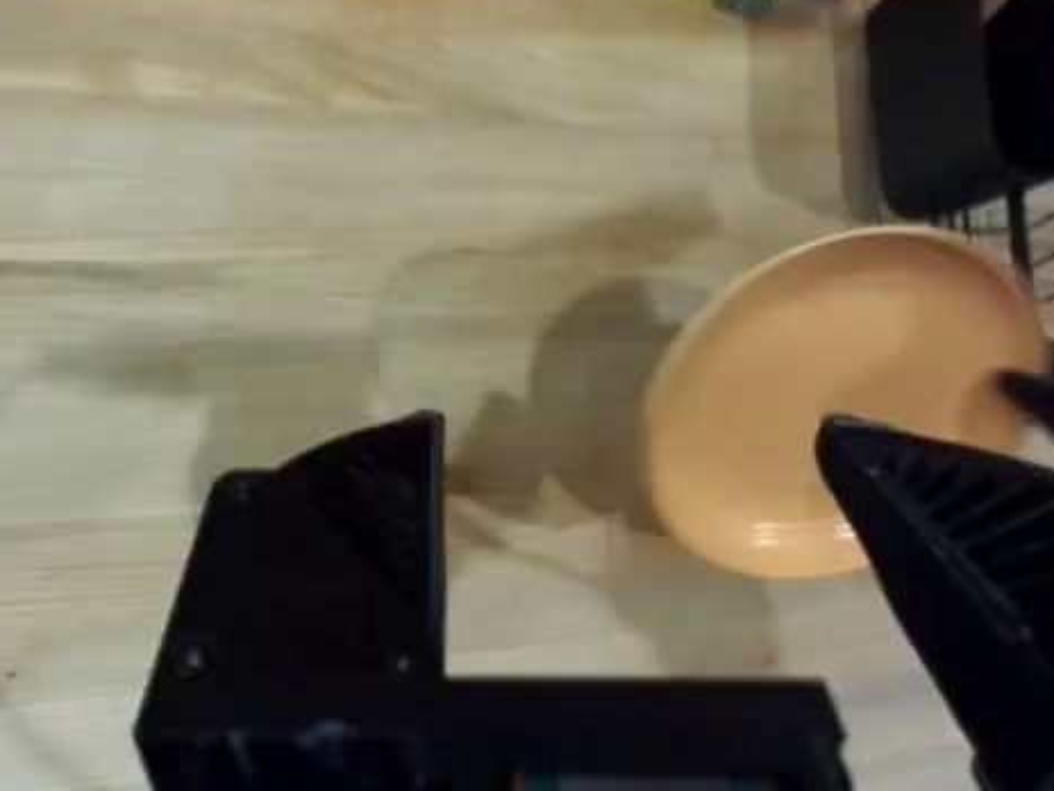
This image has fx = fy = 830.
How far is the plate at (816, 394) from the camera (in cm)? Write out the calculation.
Physical size ≈ 17.6 cm
Opposite edges: (665, 528), (1003, 262)
Size in pixels = √((1003 − 665)² + (528 − 262)²) = 430 px
Distance from the camera = focal length × physical size / size in pixels = 830 × 17.6 / 430 = 34.0 cm
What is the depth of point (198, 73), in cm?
46.3
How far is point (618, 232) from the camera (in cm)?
52.9
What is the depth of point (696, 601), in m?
0.530
